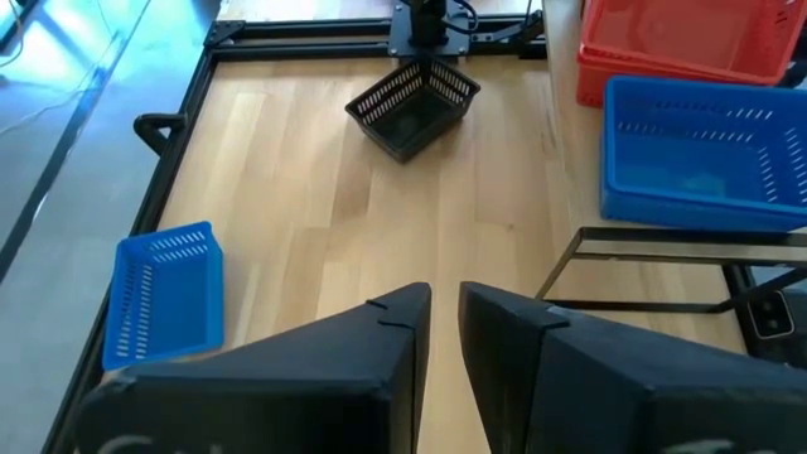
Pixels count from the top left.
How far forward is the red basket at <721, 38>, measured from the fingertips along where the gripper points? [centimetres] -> 32.8 cm
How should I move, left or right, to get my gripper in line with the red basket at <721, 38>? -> Right
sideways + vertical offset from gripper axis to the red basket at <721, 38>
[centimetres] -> Right by 28.9 cm, then up by 9.6 cm
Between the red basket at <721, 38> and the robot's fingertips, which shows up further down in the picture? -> The robot's fingertips
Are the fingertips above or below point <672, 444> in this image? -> Above
